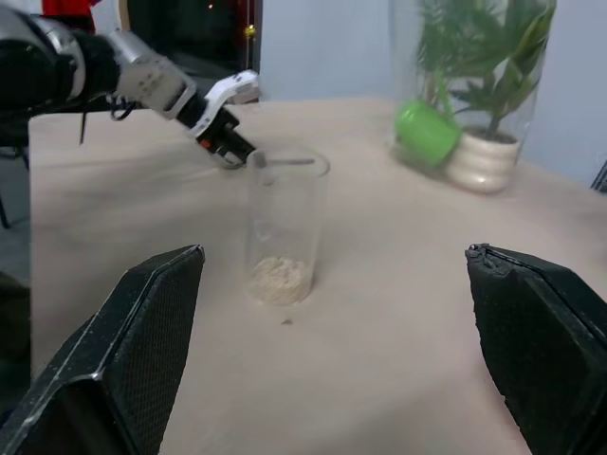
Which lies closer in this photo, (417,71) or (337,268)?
(337,268)

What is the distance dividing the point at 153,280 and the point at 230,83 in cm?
44.2

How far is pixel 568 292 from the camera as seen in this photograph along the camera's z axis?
68 millimetres

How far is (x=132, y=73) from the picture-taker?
1.268 feet

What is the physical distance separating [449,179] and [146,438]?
21.92 inches

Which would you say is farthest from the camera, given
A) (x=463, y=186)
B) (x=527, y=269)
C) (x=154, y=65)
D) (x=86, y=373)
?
(x=463, y=186)

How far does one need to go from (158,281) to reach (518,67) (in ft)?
1.68

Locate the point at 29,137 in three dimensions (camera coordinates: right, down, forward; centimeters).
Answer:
(-39.6, -13.2, 54.4)

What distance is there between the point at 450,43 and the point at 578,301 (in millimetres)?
493

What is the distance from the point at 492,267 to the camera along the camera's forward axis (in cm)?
8.6

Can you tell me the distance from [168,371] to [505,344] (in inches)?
2.75

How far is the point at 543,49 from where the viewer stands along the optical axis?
17.24 inches

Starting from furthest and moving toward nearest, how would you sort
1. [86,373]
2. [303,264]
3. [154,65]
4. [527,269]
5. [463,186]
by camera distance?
[463,186] > [154,65] > [303,264] > [527,269] > [86,373]

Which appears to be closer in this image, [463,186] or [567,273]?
[567,273]

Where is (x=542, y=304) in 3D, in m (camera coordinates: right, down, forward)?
(0.044, 0.014, 0.067)

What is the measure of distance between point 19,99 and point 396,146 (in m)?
0.46

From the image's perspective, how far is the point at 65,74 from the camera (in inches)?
12.50

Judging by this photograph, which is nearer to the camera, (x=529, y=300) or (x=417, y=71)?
(x=529, y=300)

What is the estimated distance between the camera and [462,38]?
0.46m

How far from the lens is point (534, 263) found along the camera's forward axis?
7.8cm

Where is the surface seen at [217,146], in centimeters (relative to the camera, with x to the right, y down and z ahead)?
(-10.5, -10.5, 48.4)

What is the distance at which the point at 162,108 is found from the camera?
0.44 meters

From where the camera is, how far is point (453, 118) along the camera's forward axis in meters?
0.51
